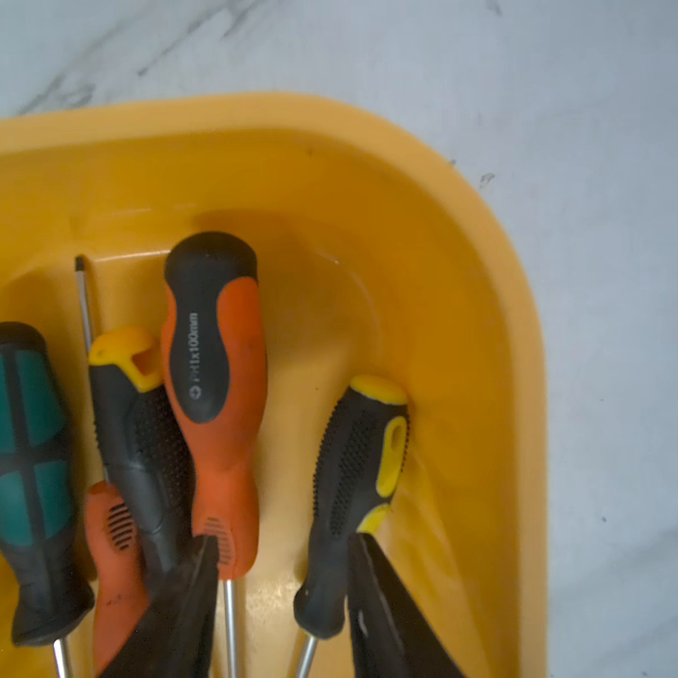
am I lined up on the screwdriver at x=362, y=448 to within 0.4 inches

no

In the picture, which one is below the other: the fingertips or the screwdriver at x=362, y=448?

the fingertips

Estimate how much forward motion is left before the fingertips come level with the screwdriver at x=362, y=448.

approximately 0.023 metres

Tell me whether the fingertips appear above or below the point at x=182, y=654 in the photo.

above

